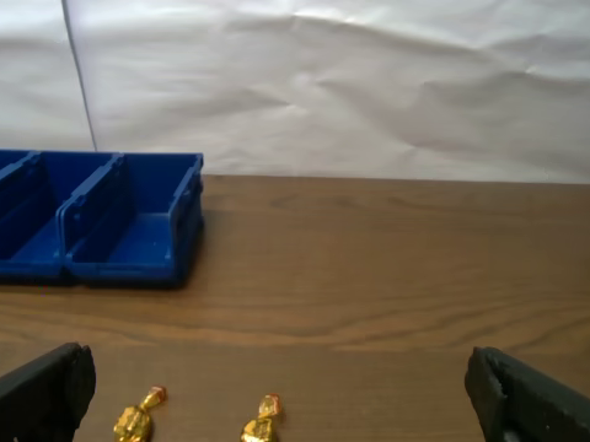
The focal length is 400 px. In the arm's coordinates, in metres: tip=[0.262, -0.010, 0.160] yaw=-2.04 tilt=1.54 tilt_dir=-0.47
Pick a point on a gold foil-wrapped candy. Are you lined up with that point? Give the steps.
Gold foil-wrapped candy: at (134, 422)
Going straight down, the gripper lands: below the image
Gap right in the image ≈ -0.095 m
Gap up in the image ≈ 0.084 m
Image right, in the arm's axes = (cos(yaw), sin(yaw)) = (cos(-2.04), sin(-2.04)) = (-0.452, -0.892)
Image up, in the arm's axes = (-sin(yaw), cos(yaw)) = (0.892, -0.452)
Move = gap right · image right + gap up · image up = -0.095 · (-0.452, -0.892) + 0.084 · (0.892, -0.452) = (0.118, 0.047) m
Target = tip + move = (0.262, -0.010) + (0.118, 0.047) = (0.380, 0.037) m
Length of the move = √(0.118² + 0.047²) = 0.127 m
Lined up (within 0.02 m)? 0.127 ≥ 0.02, so no
